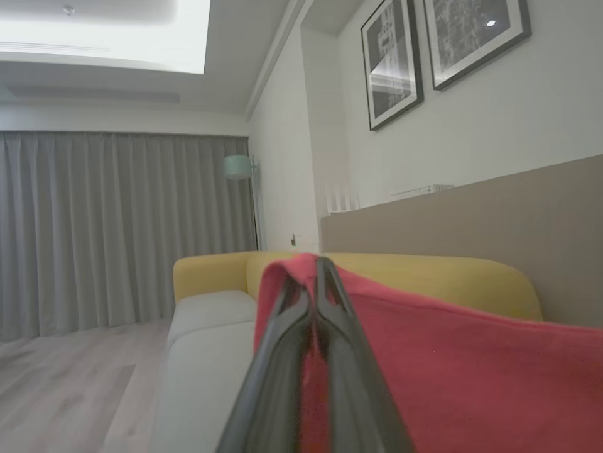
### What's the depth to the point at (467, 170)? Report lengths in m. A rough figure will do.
1.2 metres

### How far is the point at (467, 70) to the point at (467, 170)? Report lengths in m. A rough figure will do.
0.4 metres

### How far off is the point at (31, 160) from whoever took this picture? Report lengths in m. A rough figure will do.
3.1 metres

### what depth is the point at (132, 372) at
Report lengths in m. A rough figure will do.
1.9 metres

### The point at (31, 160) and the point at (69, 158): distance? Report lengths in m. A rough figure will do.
0.3 metres

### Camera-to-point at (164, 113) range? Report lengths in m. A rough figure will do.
3.6 metres

